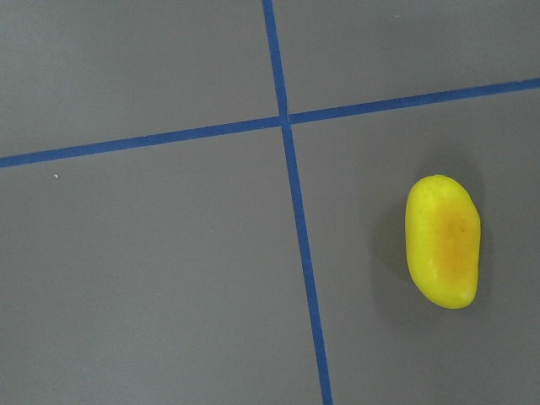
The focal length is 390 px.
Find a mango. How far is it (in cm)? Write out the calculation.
Position in the image: (441, 214)
Opposite edges: (442, 175), (442, 306)
Size in pixels = 306 − 175 = 131 px
Physical size ≈ 12.1 cm
Depth = focal length × physical size / size in pixels = 390 × 12.1 / 131 = 36.0 cm
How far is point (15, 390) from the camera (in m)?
0.40
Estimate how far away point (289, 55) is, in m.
0.38
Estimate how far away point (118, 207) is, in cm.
38.6
